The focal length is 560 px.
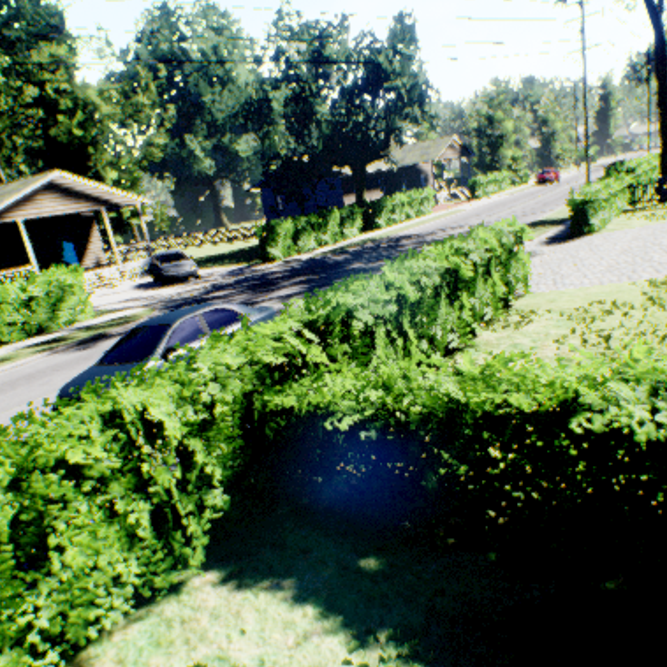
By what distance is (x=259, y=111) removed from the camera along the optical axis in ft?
129

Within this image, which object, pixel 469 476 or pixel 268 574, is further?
pixel 268 574

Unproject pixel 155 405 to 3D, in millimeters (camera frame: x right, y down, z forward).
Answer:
(-1652, 695, 5403)

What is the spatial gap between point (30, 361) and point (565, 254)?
58.5 feet

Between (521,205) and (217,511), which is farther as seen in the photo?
(521,205)

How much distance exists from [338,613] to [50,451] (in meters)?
2.77

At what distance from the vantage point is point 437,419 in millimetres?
5100

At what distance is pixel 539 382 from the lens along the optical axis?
15.1 ft

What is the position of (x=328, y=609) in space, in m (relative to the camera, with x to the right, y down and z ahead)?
(-0.03, 2.50, 4.95)

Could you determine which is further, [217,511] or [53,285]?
[53,285]

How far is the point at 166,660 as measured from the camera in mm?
4749

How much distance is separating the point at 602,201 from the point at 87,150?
51172 millimetres

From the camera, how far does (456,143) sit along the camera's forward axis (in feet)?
210

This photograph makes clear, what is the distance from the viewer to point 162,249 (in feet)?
202

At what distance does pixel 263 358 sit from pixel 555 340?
6.05 meters

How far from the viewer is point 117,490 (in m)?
5.08

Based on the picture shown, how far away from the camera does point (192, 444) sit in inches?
226

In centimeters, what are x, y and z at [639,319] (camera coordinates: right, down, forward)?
(571, -25, 1010)

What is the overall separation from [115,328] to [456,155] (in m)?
52.6

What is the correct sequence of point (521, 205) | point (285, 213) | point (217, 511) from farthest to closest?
point (285, 213), point (521, 205), point (217, 511)

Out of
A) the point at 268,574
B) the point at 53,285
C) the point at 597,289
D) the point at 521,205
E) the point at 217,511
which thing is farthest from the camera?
the point at 521,205

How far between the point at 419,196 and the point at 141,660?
45222 mm

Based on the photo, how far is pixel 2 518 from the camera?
4065mm
